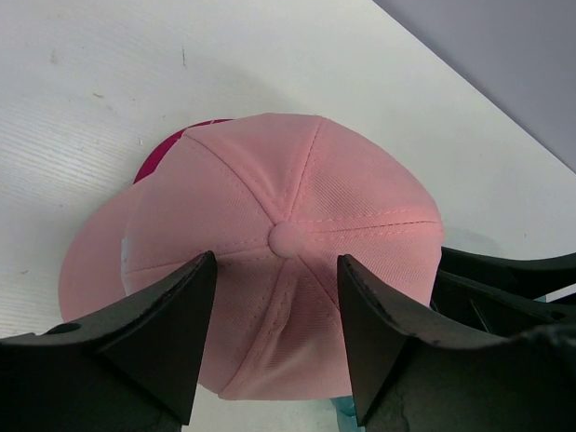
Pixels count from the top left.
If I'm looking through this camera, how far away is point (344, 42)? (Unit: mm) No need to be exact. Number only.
440
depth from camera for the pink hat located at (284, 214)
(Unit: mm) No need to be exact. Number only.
153
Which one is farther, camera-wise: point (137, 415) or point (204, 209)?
point (204, 209)
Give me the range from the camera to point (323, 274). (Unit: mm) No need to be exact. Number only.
153
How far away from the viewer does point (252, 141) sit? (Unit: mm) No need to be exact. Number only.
169
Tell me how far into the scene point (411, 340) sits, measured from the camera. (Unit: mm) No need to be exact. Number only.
63
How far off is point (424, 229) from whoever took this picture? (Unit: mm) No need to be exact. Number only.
164
